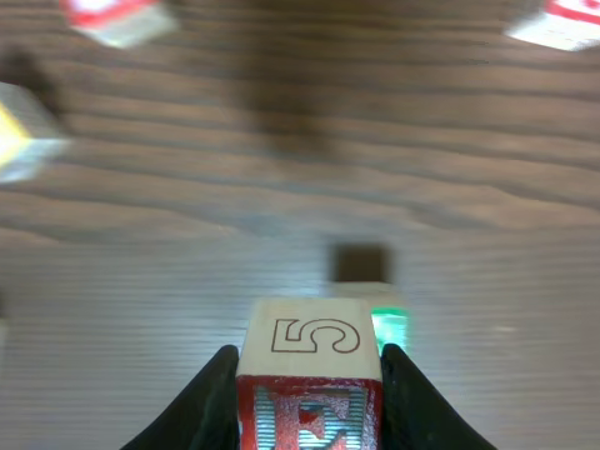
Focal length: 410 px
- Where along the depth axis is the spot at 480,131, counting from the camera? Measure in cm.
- 18.4 cm
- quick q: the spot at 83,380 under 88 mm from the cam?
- No
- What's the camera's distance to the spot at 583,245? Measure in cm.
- 19.6 cm
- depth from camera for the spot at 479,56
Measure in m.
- 0.177 m
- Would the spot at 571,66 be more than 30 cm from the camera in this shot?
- No
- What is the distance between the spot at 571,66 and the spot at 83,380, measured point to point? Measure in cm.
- 27.5 cm
